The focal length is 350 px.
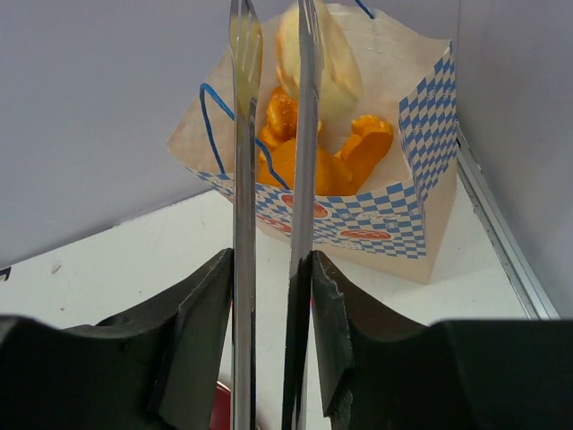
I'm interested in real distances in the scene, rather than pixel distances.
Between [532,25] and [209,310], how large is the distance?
400 mm

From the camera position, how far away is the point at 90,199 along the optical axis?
0.695 meters

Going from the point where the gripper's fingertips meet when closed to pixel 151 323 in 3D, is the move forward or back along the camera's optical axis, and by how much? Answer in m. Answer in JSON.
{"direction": "back", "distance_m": 0.079}

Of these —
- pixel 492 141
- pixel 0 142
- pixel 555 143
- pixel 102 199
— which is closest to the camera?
pixel 555 143

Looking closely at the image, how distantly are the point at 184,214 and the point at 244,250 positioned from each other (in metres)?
0.602

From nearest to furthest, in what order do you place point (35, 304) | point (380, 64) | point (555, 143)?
point (555, 143) < point (380, 64) < point (35, 304)

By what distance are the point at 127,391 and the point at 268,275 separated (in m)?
0.529

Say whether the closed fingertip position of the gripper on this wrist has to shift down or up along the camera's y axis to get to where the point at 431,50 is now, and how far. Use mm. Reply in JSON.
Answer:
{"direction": "up", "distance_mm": 177}

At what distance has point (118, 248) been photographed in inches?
29.03

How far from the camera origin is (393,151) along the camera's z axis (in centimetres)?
51.3

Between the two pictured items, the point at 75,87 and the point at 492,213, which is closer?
the point at 75,87

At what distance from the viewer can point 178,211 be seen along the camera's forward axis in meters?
0.722

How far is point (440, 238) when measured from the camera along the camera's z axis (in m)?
0.490

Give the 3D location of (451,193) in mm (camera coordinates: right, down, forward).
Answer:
(237, -38, 502)

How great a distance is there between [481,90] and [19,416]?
1.848 ft

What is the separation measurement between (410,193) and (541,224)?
0.269 m

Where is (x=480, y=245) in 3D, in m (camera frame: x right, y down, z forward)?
(0.270, 0.036, 0.486)

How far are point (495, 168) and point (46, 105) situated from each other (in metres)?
0.663

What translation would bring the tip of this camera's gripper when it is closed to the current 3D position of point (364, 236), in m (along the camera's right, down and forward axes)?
(0.091, 0.002, 0.231)

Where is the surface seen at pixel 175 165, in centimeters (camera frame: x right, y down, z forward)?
(-20.7, -10.2, 65.3)

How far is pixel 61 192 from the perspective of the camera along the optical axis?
662 millimetres

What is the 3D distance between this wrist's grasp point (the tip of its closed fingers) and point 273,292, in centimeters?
42.9

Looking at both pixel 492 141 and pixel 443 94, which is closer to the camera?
pixel 443 94

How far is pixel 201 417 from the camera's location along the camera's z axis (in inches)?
3.79

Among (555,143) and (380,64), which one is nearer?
(555,143)

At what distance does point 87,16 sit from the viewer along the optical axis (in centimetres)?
41.2

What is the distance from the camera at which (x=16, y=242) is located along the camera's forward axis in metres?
0.774
